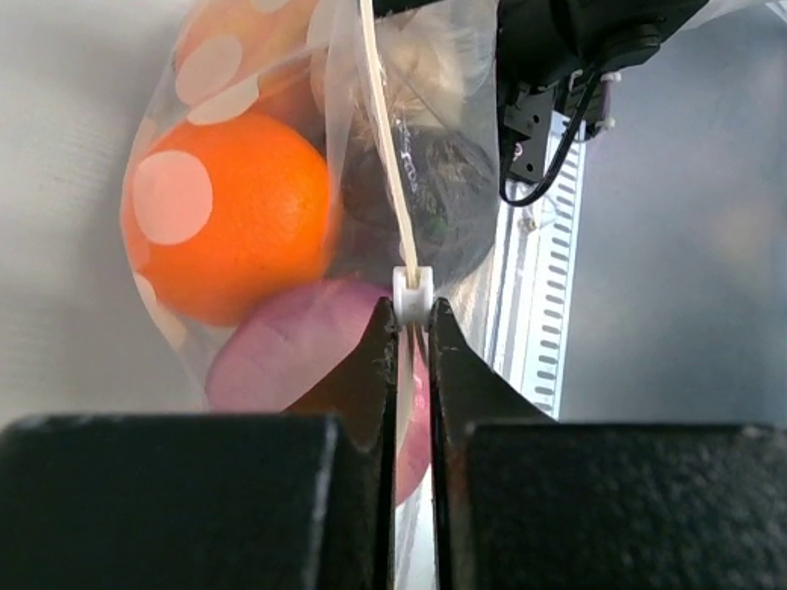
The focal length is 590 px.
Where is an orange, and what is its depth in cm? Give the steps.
Location: (227, 220)
Opposite edges: (125, 237), (329, 204)
Apparent size = √((329 − 125)² + (237 − 204)²) = 207 px
Real size ≈ 6.5 cm
Distance from the camera = focal length × real size / apparent size = 590 × 6.5 / 207 = 18.5 cm
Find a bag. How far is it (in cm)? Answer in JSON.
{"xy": [261, 232], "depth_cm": 17.8}
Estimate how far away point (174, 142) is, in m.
0.18
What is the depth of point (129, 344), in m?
0.28
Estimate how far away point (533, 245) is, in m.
0.43
